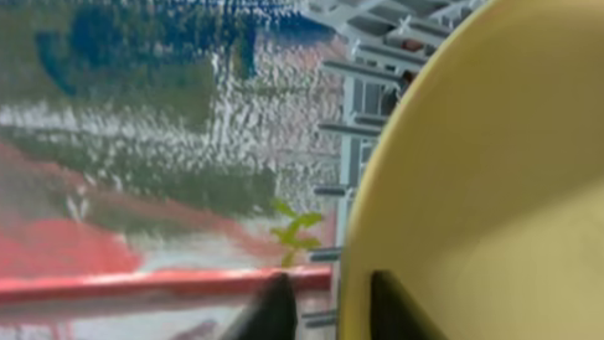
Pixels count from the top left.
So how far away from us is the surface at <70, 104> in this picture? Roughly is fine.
36 centimeters
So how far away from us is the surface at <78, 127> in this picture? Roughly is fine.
37 centimeters
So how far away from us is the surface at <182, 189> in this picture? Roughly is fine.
41 centimeters
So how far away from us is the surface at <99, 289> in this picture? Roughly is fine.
38 centimeters
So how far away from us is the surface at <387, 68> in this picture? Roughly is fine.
35 centimeters
